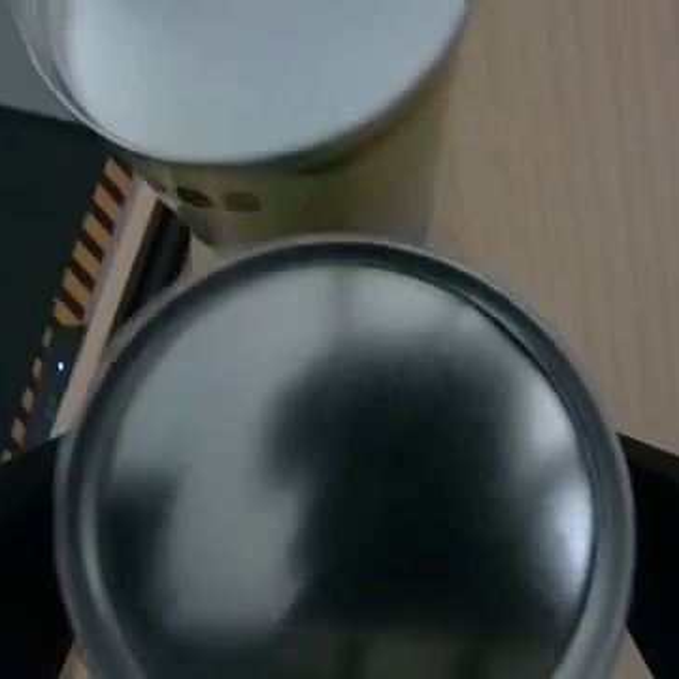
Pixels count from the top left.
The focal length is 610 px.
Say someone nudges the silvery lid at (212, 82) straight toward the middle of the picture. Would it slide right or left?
Right.
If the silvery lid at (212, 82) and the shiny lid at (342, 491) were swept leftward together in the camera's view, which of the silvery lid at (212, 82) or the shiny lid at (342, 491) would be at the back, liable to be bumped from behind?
The shiny lid.
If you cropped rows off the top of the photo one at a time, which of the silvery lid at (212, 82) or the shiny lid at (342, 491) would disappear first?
The silvery lid.
